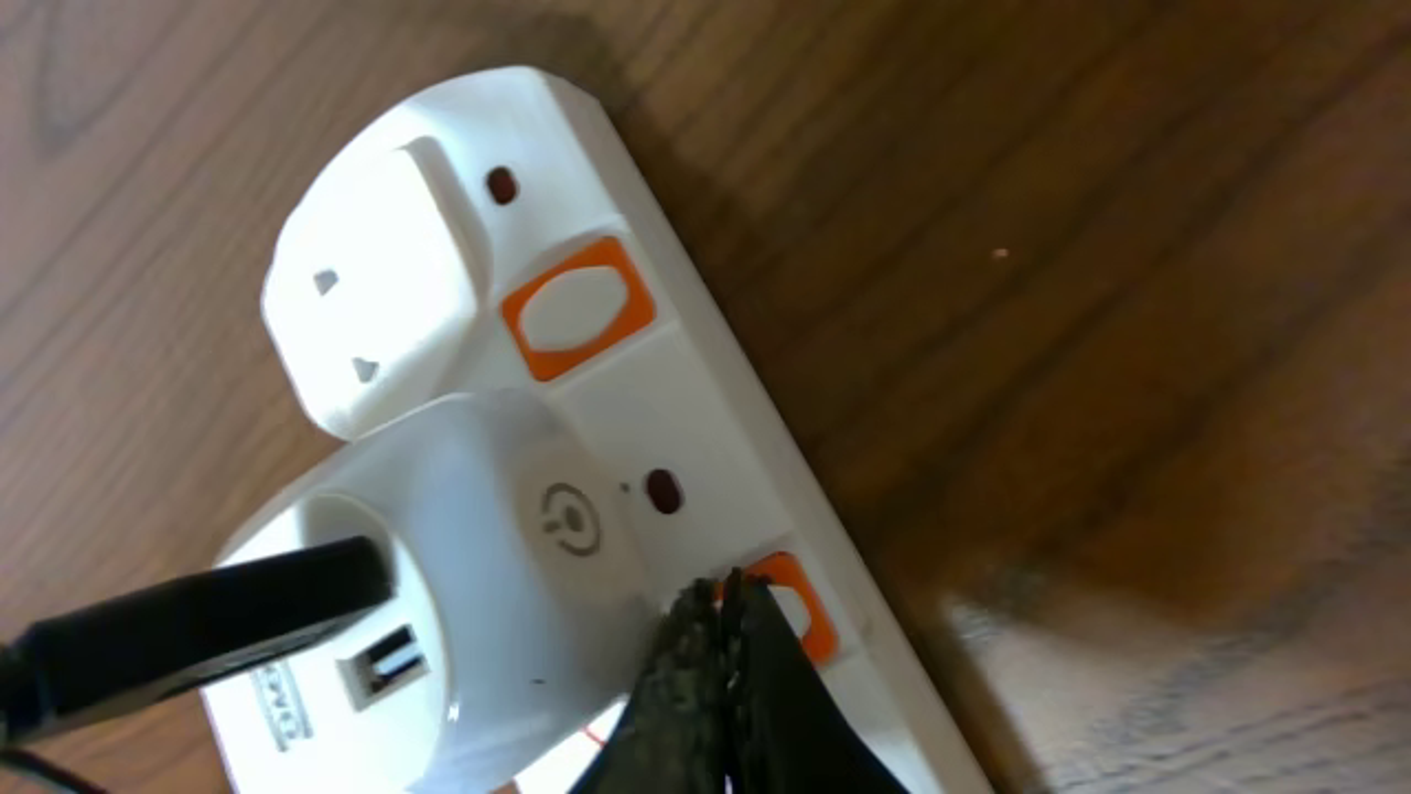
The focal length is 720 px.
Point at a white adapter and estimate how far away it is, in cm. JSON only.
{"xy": [424, 702], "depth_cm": 7.9}
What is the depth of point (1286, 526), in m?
0.093
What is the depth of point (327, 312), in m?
0.126
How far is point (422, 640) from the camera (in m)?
0.078
